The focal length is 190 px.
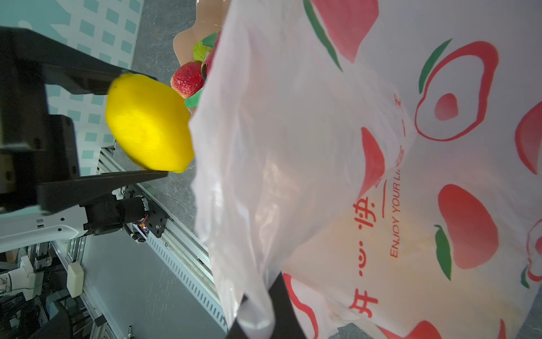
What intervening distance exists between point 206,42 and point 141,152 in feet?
0.670

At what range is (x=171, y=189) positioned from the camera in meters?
0.499

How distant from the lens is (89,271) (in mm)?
725

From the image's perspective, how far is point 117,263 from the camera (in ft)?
2.078

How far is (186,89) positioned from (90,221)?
13.02 inches

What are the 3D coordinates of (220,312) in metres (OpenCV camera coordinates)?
(-0.104, 0.314, 0.424)

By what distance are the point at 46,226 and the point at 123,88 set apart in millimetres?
387

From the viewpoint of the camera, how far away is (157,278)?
53.1 centimetres

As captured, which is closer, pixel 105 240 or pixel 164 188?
pixel 164 188

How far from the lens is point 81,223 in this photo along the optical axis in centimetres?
38.1

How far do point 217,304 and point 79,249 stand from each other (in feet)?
2.379

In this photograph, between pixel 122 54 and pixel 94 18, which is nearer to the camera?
pixel 94 18

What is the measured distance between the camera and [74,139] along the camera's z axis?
0.556ft

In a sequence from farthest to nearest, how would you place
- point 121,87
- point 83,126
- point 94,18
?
point 83,126, point 94,18, point 121,87

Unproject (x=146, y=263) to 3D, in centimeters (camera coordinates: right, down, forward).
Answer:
(-35.3, 27.7, 55.4)

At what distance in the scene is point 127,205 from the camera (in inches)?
18.76

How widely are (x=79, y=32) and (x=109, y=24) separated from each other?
0.081m

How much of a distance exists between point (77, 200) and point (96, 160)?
0.724 meters

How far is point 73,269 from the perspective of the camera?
0.740 meters

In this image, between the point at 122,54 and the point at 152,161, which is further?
the point at 122,54

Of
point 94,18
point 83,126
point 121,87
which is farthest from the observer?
point 83,126

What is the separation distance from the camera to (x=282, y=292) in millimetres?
65

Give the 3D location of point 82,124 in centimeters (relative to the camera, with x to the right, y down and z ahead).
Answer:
(-59.3, -11.6, 60.9)
